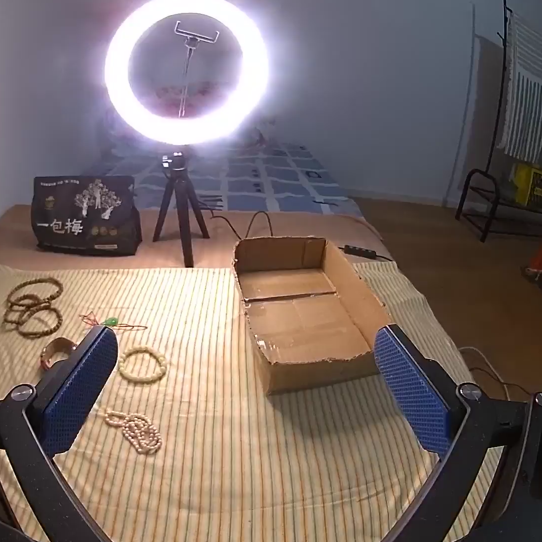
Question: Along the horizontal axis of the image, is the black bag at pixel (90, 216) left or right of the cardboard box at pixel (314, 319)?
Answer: Left.

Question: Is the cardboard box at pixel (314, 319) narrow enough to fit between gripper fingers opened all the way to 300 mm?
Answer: Yes.

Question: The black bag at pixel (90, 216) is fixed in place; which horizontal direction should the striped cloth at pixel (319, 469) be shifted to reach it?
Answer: Left.

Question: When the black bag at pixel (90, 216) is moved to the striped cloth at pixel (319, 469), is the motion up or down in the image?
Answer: Down.

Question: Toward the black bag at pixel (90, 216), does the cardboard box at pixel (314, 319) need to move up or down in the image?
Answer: Up.

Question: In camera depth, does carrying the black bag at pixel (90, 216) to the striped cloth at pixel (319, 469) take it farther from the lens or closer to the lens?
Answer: Closer.

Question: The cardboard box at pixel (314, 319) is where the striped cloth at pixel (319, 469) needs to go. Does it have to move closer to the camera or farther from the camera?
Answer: Farther.

